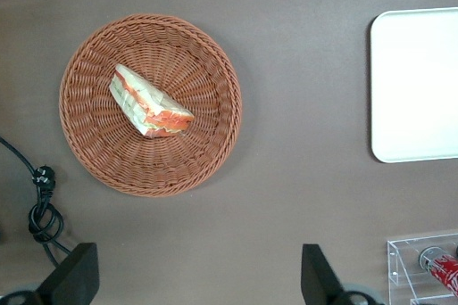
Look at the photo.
In the camera's frame, with x right, y down, z forward, what is the (x, y, z) position of the sandwich in metres? (-0.111, -0.049, 0.490)
